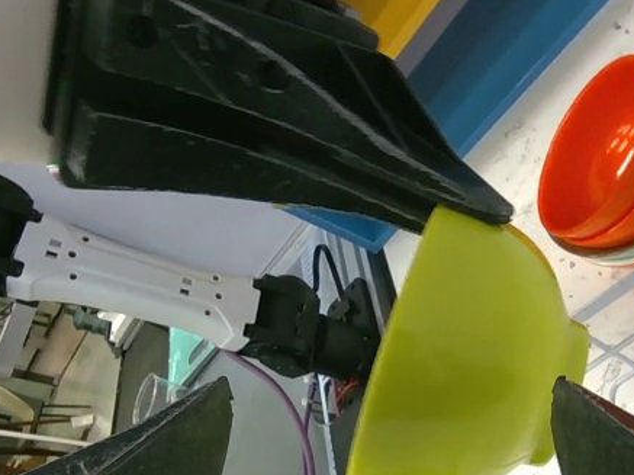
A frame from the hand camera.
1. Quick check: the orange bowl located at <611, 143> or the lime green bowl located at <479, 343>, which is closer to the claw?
lime green bowl
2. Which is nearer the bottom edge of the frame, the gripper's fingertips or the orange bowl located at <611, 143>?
the gripper's fingertips
